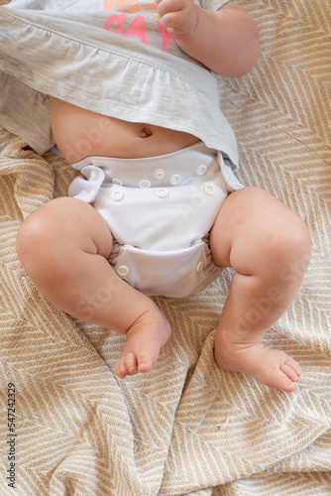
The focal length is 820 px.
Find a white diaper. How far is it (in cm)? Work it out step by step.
Location: (160, 215)
Opposite edges: (130, 160), (199, 291)
Size in pixels = sqrt((199 - 130)**2 + (291 - 160)**2) = 148 px
Real size ~ 15.0 cm
Depth = focal length * real size / size in pixels = 820 * 15.0 / 148 = 83.1 cm
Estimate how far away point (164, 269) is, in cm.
82.1
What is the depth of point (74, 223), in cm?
79.6
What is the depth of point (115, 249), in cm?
83.0
